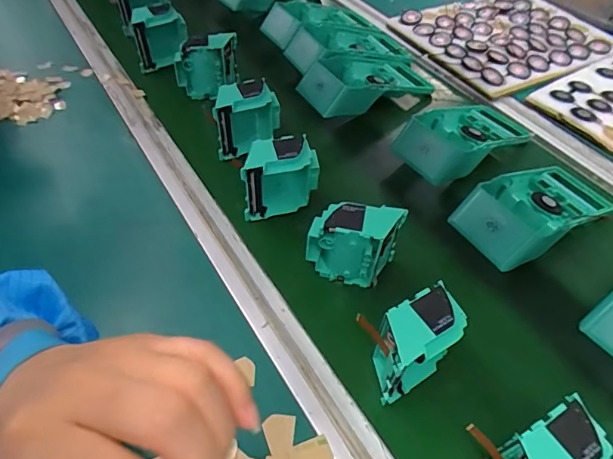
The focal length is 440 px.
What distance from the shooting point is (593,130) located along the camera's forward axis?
56.3 cm

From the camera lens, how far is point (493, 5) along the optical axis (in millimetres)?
783

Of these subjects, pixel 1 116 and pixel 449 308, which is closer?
pixel 449 308

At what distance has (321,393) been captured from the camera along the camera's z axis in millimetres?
346

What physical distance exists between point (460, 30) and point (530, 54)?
116mm

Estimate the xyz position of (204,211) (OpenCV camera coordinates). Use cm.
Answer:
(-10.7, -1.9, 46.4)

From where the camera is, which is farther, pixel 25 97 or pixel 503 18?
pixel 503 18

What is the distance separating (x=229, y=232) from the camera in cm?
44.9

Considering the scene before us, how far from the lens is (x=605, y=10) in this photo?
6.844ft

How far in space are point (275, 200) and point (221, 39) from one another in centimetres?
25.5

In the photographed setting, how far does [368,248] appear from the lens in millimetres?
386

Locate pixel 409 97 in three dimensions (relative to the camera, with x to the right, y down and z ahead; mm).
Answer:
(143, -184, 616)

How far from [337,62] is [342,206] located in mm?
305

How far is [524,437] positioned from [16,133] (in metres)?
0.609

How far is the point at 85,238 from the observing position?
0.523 meters

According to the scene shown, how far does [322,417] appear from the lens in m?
0.336

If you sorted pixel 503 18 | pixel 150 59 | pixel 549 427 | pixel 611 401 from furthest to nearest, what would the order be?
pixel 503 18
pixel 150 59
pixel 611 401
pixel 549 427

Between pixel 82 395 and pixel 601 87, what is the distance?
741mm

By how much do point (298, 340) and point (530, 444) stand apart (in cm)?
18.3

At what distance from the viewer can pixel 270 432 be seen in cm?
32.7

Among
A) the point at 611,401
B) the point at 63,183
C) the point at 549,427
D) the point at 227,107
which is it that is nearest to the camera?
the point at 549,427

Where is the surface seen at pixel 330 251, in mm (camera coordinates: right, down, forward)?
(22, 20, 400)

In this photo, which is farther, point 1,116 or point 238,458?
point 1,116
